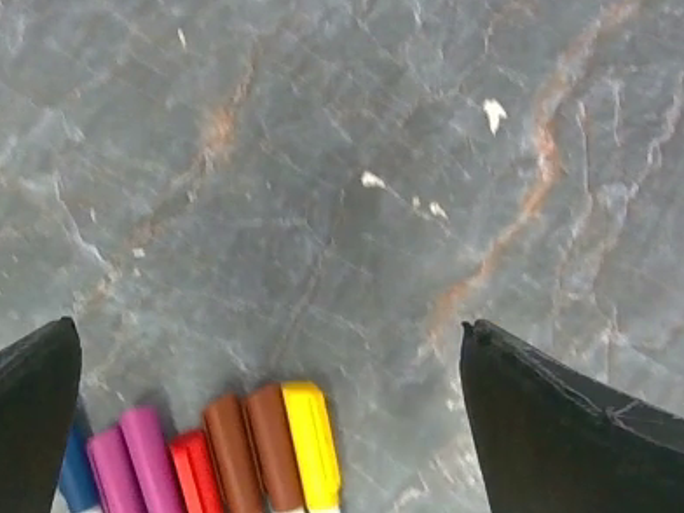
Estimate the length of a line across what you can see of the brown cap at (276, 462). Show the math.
Real size: about 4.1 cm
Endpoints: (260, 388), (287, 511)
Size in pixels = sqrt((287 - 260)^2 + (511 - 388)^2) = 126 px
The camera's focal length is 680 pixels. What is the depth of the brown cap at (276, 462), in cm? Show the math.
Depth = focal length * real size / size in pixels = 680 * 4.1 / 126 = 22.1 cm
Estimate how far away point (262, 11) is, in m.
0.244
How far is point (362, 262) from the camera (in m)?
0.235
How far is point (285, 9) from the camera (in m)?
0.243
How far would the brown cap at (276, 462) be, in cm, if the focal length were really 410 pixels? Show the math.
Depth = focal length * real size / size in pixels = 410 * 4.1 / 126 = 13.3 cm
